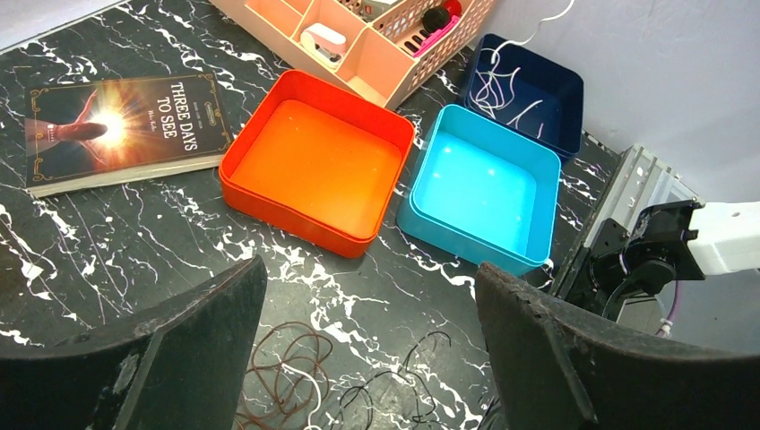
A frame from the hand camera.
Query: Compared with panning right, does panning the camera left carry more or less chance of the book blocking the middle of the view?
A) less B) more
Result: B) more
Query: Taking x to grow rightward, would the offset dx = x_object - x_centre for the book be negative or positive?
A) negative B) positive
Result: A) negative
